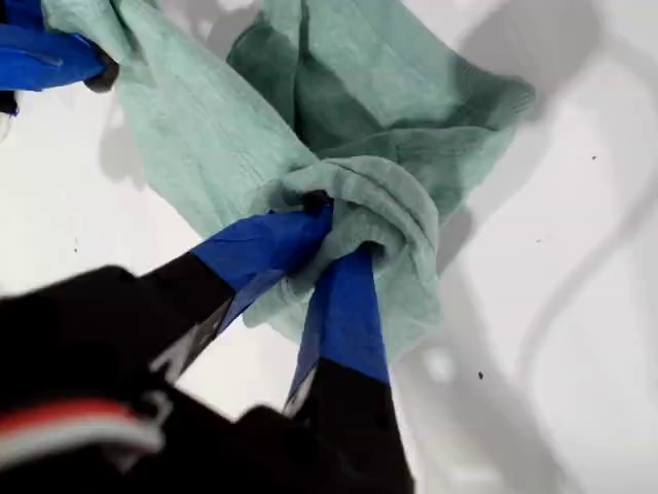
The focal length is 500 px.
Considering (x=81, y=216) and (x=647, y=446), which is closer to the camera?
(x=647, y=446)

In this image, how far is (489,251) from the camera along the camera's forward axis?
0.797 ft

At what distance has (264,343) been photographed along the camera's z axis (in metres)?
0.32

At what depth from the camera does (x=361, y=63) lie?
0.24 m

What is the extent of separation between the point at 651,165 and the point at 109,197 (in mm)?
332

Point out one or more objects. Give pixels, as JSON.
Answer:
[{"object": "t-shirt", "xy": [196, 135]}]

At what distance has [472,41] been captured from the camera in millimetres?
235

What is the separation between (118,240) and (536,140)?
0.937ft

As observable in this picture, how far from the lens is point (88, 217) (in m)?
0.38

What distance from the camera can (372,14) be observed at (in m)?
0.23

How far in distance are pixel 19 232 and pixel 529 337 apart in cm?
40.1

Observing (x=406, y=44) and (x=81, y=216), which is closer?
(x=406, y=44)

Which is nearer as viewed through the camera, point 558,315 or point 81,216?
point 558,315

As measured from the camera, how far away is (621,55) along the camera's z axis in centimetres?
20.9

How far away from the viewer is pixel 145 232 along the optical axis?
1.163 feet

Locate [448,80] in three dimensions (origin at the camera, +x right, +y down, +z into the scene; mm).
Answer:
(56, -75, 228)

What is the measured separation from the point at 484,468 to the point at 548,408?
1.86 inches

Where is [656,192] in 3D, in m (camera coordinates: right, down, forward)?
(0.135, -0.022, 0.208)
